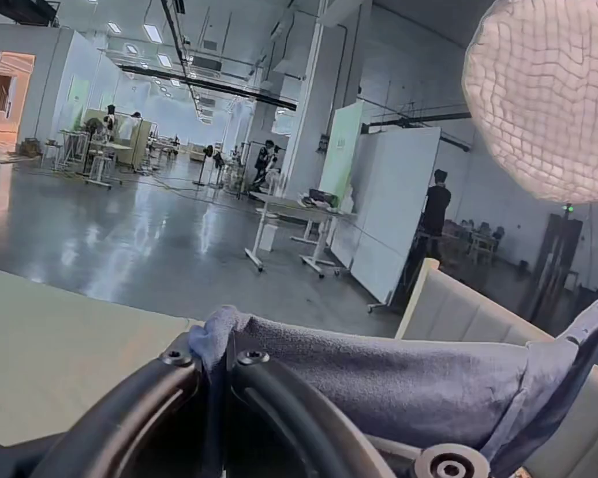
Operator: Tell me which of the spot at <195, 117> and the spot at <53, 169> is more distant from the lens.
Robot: The spot at <195, 117>
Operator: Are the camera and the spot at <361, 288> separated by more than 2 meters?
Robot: Yes
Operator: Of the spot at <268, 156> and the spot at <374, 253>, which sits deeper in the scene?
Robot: The spot at <268, 156>
